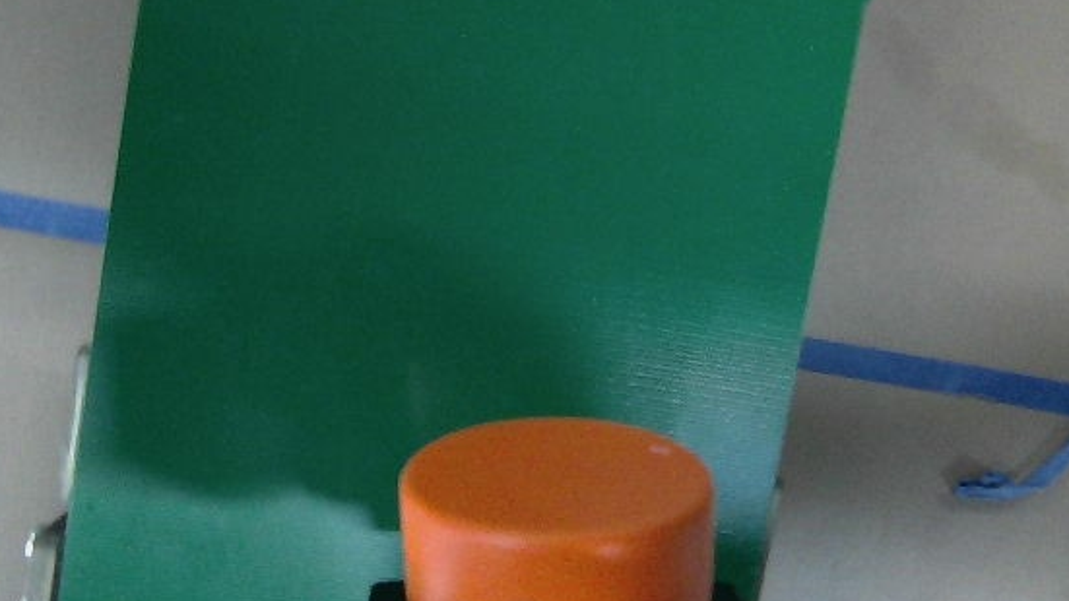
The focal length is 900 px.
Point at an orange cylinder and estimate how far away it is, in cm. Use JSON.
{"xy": [557, 534], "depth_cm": 12.0}
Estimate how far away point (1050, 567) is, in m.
0.283
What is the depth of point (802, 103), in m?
0.188
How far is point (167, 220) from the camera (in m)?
0.178
